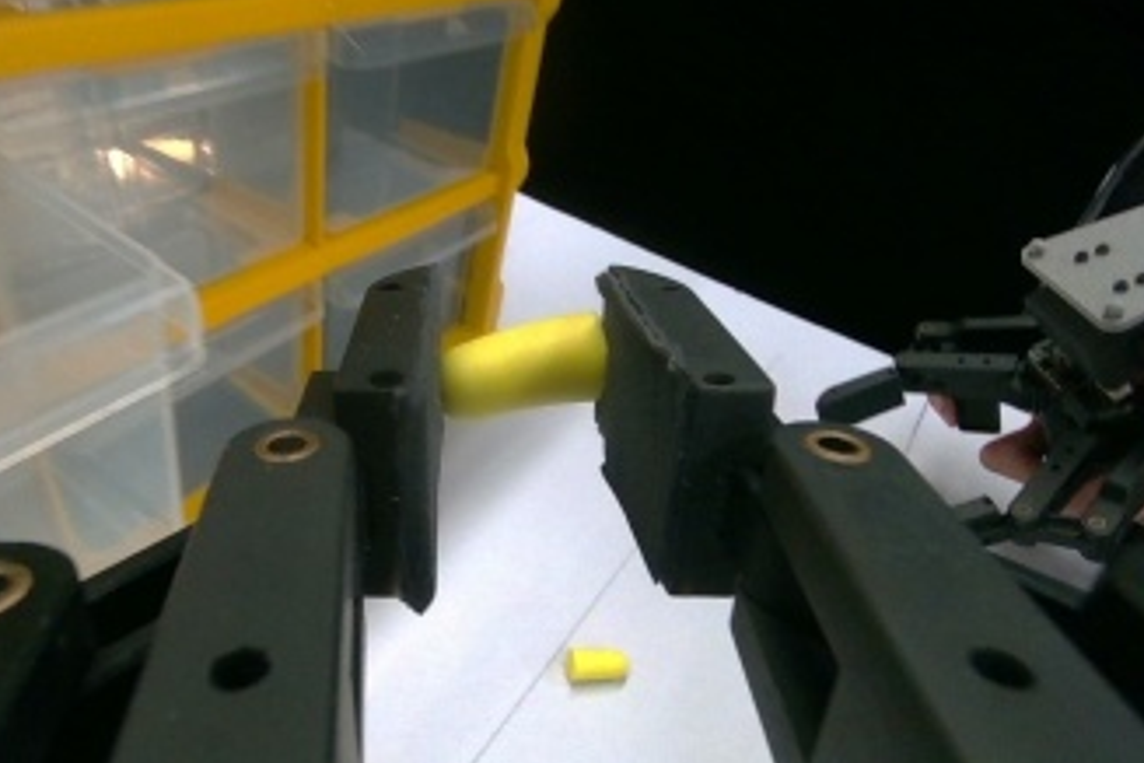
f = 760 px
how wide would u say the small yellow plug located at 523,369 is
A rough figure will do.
11 millimeters
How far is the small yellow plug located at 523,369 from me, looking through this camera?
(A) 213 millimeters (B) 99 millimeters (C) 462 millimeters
B
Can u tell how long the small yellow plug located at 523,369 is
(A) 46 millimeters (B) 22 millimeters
B
